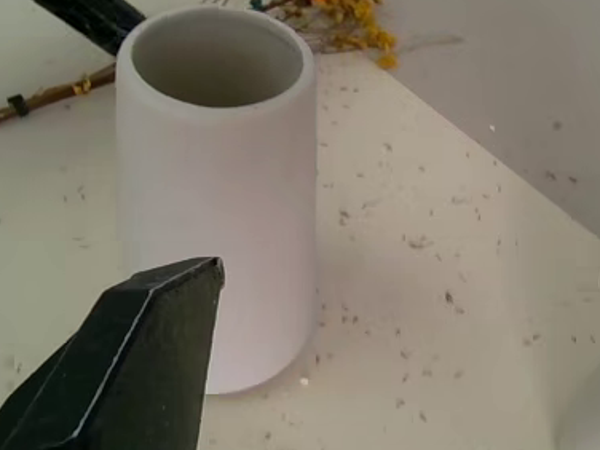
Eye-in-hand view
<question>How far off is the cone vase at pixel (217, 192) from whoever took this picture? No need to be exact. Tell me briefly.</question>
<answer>Somewhere near 18 cm.</answer>
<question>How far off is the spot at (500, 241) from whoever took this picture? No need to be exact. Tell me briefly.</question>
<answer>Somewhere near 34 cm.</answer>
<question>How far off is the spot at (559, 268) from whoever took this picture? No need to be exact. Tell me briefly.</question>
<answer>Somewhere near 33 cm.</answer>
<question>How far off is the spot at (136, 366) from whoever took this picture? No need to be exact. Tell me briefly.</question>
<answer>Somewhere near 7 cm.</answer>
